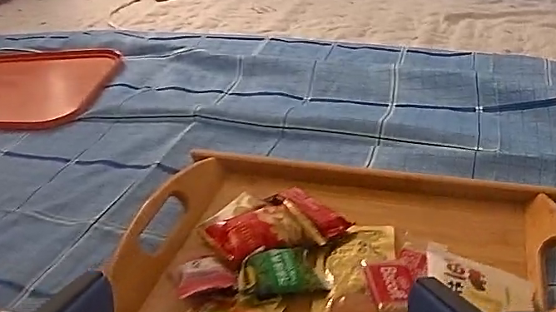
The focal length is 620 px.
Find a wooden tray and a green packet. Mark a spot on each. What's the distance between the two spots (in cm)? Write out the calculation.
Wooden tray: at (508, 227), depth ≈ 51.9 cm
Green packet: at (276, 272), depth ≈ 45.9 cm
Gap across the image ≈ 20.7 cm
Depth gap = 51.9 − 45.9 = 6.0 cm
Total distance = √(gap across the image² + depth gap²) = √(20.7² + 6.0²) = 21.6 cm
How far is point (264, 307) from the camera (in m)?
0.444
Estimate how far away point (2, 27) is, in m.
1.219
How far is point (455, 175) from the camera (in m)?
0.596
